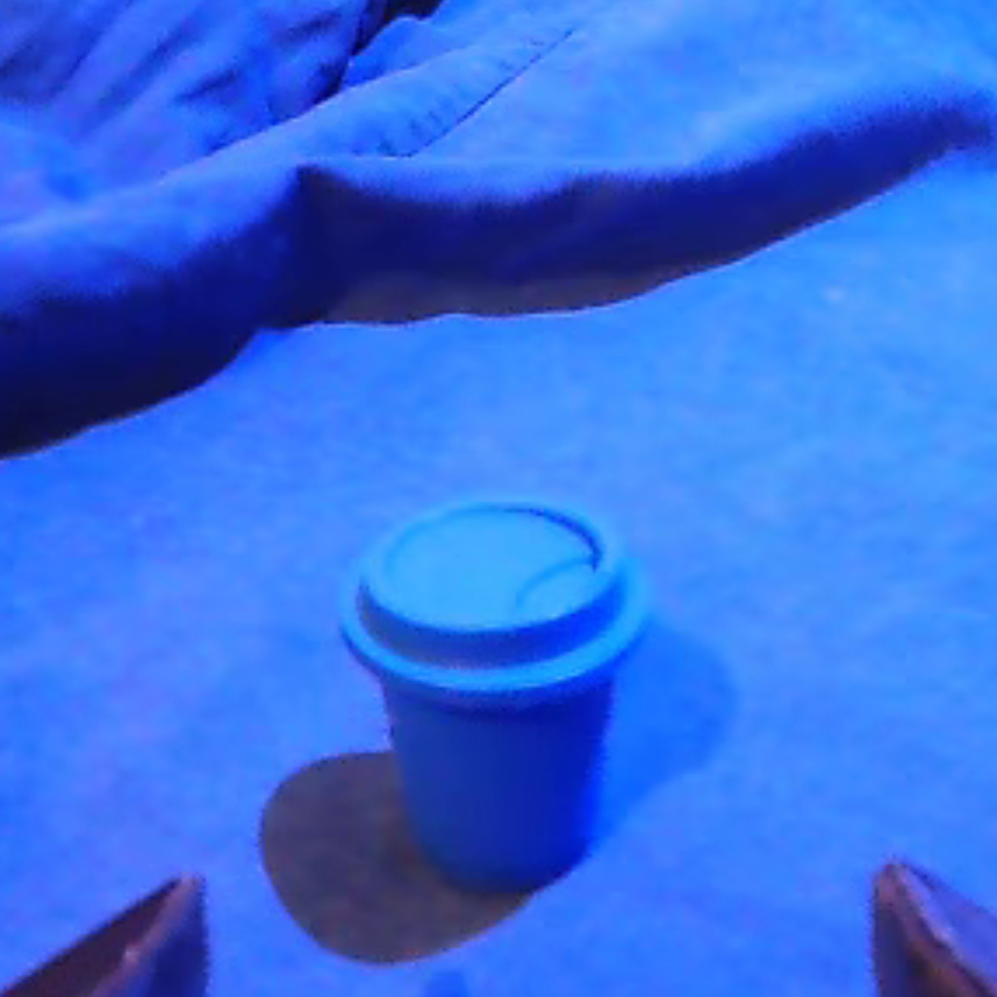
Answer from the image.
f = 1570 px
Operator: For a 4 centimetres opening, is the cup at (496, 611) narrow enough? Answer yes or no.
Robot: yes
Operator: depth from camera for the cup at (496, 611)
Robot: That's 175 millimetres.
